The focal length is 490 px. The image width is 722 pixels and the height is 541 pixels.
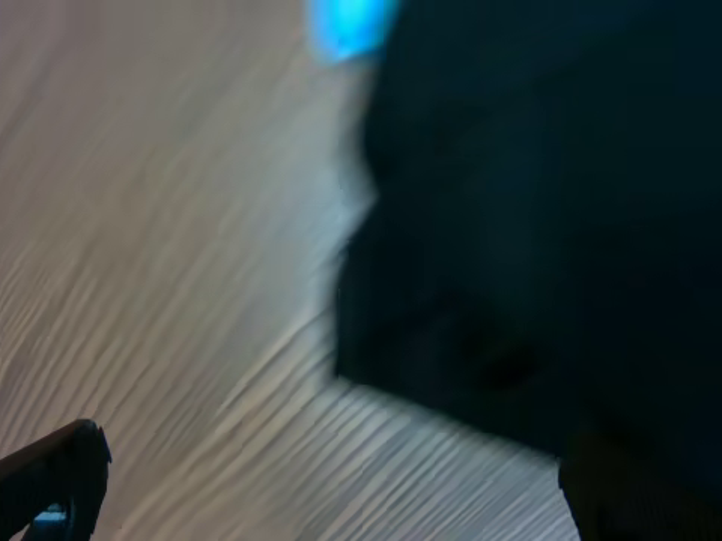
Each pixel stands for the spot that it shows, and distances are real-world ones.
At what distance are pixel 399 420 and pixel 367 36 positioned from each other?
0.170 m

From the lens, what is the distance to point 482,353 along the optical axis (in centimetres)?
19.5

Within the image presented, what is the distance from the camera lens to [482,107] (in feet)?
0.585

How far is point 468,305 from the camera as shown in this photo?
0.624ft

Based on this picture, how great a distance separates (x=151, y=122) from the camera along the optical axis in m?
0.246

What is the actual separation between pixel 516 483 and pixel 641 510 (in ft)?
0.503

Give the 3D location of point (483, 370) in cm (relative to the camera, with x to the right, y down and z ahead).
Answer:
(4.8, 4.0, 19.7)

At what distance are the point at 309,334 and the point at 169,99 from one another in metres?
0.138

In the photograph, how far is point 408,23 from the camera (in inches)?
7.31

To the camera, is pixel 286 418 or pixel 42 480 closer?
pixel 42 480

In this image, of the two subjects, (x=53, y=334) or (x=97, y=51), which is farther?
(x=53, y=334)

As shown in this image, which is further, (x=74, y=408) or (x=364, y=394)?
(x=74, y=408)

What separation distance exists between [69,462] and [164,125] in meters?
0.203

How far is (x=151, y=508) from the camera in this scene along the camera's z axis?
10.55 inches

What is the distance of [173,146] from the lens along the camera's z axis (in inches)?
9.60

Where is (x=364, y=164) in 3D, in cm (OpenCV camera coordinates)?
(0.1, -4.7, 21.7)

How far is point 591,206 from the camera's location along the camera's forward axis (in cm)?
17.3

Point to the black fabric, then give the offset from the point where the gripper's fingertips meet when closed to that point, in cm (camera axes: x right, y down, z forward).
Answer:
(579, 196), offset (8.1, -6.0, 7.8)
